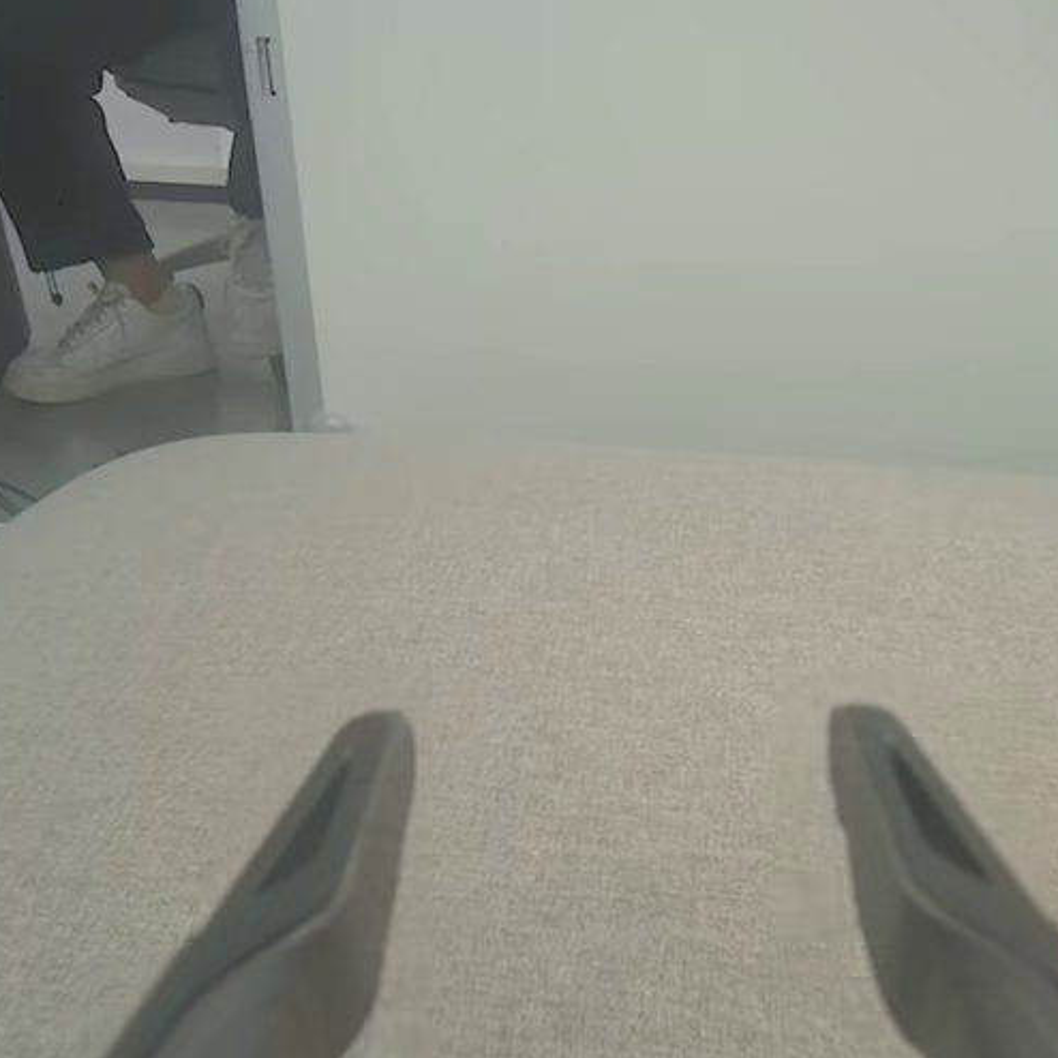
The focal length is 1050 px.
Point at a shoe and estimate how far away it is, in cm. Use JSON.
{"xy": [129, 341], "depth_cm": 156.1}
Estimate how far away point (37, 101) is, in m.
1.332
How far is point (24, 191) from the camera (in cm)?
138.5
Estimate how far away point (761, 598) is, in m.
0.355
